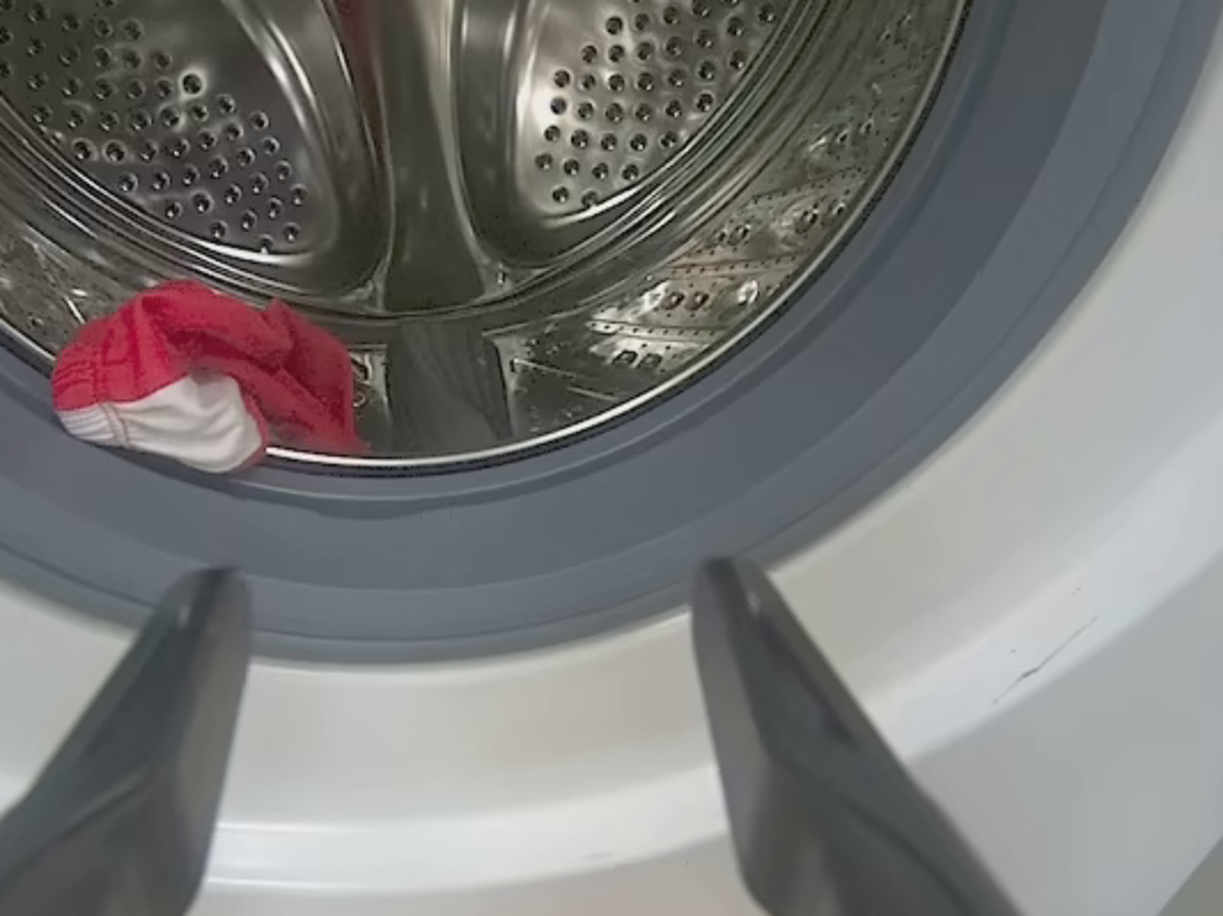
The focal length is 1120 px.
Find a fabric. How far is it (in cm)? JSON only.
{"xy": [196, 379], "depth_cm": 32.8}
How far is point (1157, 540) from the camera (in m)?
0.303
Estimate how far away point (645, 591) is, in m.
0.309
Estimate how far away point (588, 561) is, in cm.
30.7
